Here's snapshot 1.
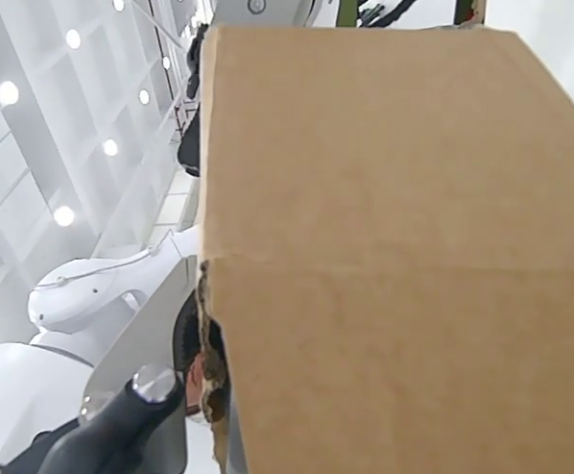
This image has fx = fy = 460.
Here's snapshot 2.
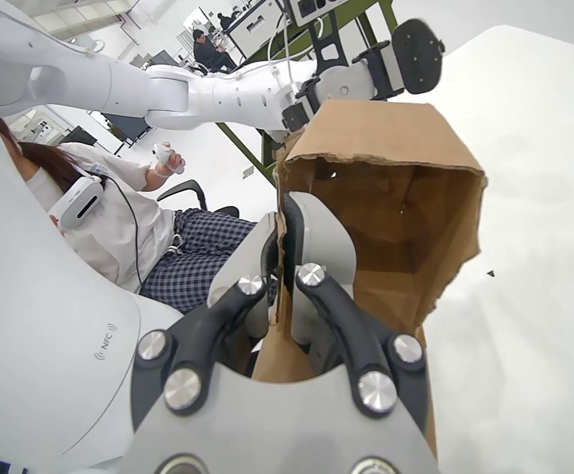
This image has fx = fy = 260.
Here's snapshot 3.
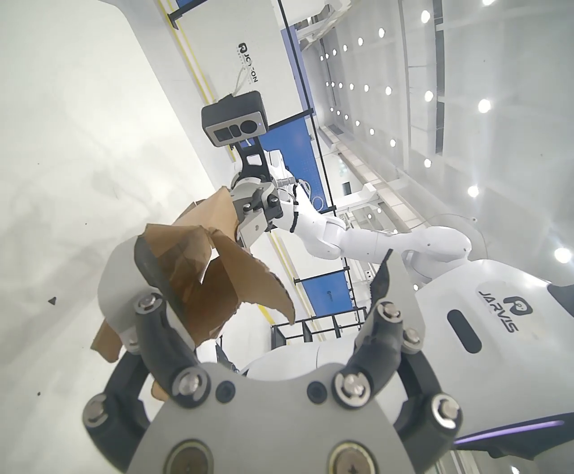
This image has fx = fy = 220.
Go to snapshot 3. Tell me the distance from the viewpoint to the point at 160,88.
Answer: about 50.1 cm
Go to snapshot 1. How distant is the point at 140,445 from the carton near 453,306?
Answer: about 5.5 cm
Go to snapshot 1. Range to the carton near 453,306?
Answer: about 7.0 cm
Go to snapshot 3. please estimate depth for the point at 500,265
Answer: about 35.7 cm
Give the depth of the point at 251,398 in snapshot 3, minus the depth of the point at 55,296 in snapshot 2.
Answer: -18.9 cm
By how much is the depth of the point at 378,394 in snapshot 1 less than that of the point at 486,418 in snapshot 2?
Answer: 17.9 cm
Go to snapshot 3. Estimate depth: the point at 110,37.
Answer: about 36.5 cm
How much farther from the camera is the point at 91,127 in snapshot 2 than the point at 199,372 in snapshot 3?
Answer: 413.0 cm
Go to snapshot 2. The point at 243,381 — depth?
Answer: about 6.5 cm
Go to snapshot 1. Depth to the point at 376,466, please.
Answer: about 6.1 cm
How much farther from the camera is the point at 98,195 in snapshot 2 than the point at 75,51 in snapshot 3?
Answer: 41.2 cm
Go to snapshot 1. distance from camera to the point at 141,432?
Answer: about 7.3 cm
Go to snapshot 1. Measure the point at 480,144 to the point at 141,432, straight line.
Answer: about 7.9 cm
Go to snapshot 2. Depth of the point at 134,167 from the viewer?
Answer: about 86.9 cm
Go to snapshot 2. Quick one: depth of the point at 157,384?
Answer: about 6.4 cm
